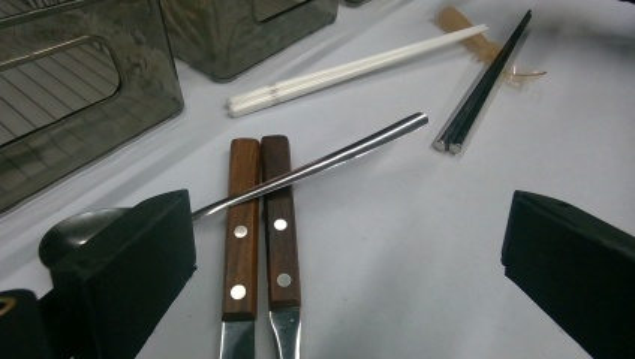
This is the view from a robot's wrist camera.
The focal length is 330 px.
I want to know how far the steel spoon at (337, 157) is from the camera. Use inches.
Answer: 6.6
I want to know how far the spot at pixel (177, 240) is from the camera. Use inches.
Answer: 3.0
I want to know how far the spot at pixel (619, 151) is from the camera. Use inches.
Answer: 9.0
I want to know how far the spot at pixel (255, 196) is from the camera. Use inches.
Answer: 6.2
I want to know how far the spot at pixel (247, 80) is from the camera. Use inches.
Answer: 9.3
